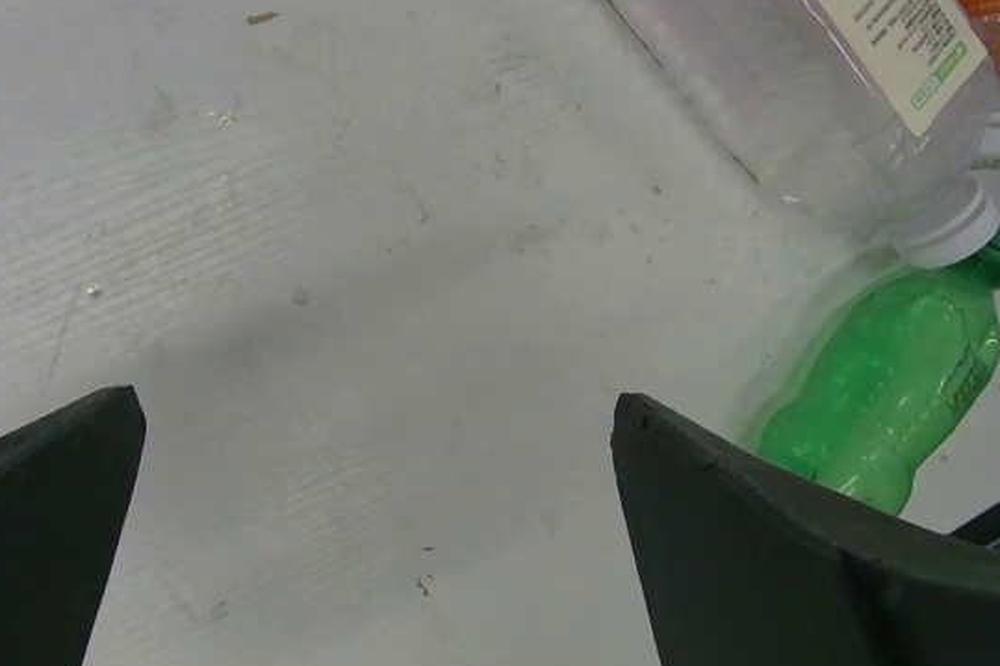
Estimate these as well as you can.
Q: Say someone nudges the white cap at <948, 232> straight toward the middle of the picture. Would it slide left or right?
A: left
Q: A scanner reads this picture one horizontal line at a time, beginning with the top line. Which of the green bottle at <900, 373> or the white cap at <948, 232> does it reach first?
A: the white cap
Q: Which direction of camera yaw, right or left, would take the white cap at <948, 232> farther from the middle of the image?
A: left
